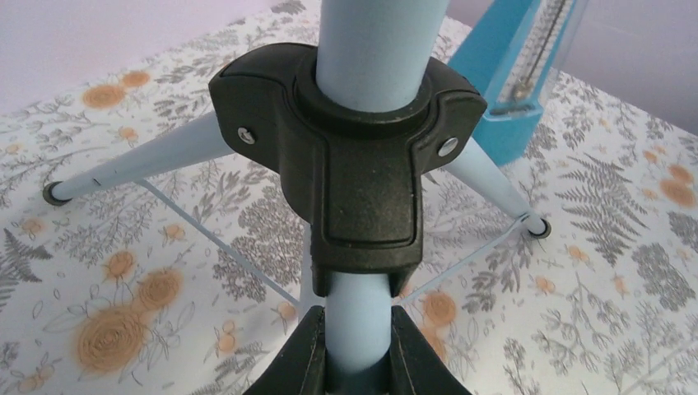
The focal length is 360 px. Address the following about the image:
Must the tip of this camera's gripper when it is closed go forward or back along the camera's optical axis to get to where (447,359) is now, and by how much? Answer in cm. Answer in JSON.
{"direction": "forward", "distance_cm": 17.2}

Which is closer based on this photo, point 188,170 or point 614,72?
point 188,170

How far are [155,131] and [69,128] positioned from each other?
7.9 centimetres

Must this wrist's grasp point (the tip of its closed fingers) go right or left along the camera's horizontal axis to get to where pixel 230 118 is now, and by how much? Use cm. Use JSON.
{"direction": "left", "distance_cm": 3.4}

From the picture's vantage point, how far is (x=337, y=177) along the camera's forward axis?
0.065m

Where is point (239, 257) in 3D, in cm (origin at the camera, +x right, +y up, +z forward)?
(-8.8, -4.9, 28.4)

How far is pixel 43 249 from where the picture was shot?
273mm

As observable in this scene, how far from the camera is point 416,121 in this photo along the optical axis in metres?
0.071

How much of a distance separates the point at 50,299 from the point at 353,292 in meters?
0.289

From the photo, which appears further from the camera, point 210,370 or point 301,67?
point 210,370

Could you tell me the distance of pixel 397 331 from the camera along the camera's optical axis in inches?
2.90

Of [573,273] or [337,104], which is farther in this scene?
[573,273]

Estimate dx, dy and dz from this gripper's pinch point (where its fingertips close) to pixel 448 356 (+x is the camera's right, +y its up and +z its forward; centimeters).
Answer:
(7.2, -8.7, 17.3)

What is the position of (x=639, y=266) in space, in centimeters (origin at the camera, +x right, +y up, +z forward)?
(28.3, -6.8, 34.5)

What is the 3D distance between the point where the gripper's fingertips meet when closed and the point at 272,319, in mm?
191

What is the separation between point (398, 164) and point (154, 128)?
367mm

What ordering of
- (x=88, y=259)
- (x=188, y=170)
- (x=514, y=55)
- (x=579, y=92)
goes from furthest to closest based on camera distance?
(x=579, y=92), (x=188, y=170), (x=514, y=55), (x=88, y=259)

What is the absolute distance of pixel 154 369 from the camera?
0.775 feet

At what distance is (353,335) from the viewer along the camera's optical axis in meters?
0.067

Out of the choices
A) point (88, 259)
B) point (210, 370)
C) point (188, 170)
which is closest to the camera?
point (210, 370)

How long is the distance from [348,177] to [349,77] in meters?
0.018

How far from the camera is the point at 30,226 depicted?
0.282 metres

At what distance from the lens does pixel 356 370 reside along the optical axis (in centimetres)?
6.5

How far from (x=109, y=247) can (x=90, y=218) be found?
0.035 meters

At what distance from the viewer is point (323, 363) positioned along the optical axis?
0.064 m

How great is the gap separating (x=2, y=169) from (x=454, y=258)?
0.408m

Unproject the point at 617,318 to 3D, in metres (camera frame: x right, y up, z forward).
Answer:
(0.234, -0.106, 0.308)
